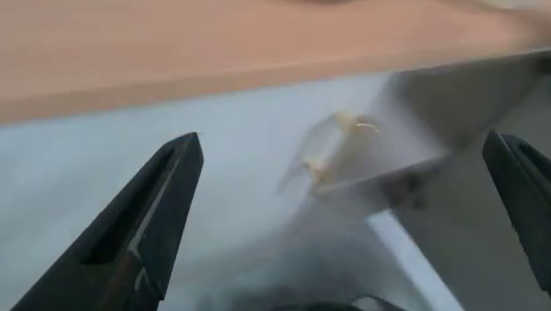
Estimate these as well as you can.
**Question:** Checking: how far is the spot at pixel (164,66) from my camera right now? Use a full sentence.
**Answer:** The depth of the spot at pixel (164,66) is 8.1 inches.

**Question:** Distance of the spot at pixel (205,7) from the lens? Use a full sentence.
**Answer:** The spot at pixel (205,7) appears at a camera distance of 9.5 inches.

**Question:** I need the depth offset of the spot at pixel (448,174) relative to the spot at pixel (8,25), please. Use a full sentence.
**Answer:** Measured from the camera, the spot at pixel (448,174) sits behind the spot at pixel (8,25) by 23.3 inches.

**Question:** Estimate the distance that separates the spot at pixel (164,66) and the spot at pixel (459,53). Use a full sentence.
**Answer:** distance from the spot at pixel (164,66) to the spot at pixel (459,53) is roughly 8.6 inches

